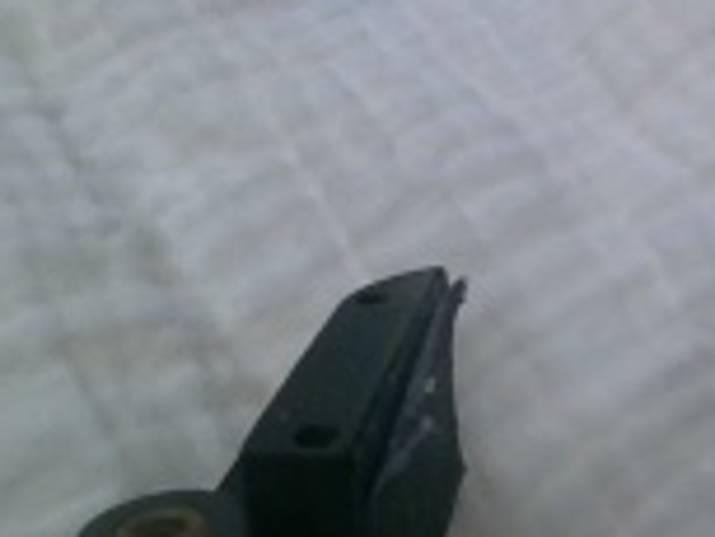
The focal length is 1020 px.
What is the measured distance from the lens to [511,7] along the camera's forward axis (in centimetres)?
14.5

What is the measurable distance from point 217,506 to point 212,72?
86 millimetres

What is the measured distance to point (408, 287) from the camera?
3.72 inches

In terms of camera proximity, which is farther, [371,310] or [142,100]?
[142,100]

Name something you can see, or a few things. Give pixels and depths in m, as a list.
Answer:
- cloth (301, 142): 0.139 m

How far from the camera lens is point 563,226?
0.126 metres

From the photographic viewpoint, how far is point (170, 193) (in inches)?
5.37

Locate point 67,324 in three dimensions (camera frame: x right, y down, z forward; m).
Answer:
(-0.032, 0.007, 0.127)

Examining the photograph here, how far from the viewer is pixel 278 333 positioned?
0.109m

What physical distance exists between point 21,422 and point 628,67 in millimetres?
87

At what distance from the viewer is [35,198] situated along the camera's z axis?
5.40 inches

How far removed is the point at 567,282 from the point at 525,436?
0.87 inches

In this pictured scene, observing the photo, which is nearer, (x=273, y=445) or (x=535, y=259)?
(x=273, y=445)

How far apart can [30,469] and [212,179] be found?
4.9 cm

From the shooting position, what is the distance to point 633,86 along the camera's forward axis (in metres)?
0.135

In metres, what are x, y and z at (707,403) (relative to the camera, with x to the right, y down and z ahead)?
(0.042, 0.016, 0.116)

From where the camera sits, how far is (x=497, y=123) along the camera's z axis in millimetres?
136

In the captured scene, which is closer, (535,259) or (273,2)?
(535,259)
